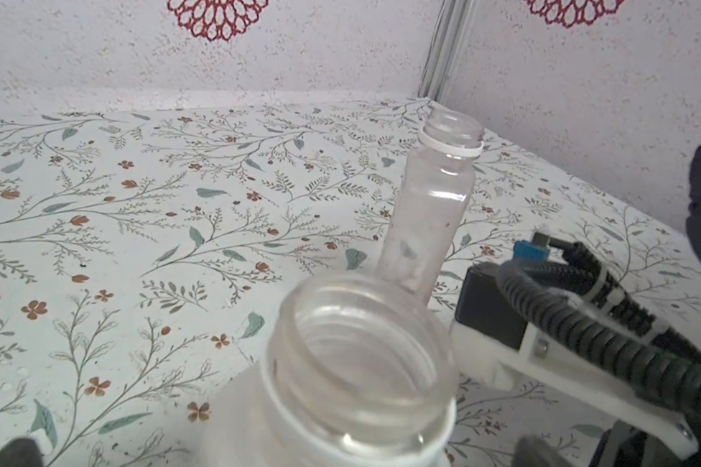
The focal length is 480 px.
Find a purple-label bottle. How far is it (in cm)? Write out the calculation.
Position in the image: (436, 201)
Edge pixels: (398, 193), (463, 214)
Apparent size = sqrt((463 - 398)^2 + (214 - 193)^2) = 68 px
Real size: about 4.5 cm
Distance = focal length * real size / apparent size = 480 * 4.5 / 68 = 31.8 cm
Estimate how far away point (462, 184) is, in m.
0.310
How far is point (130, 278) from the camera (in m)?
0.361
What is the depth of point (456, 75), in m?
0.874
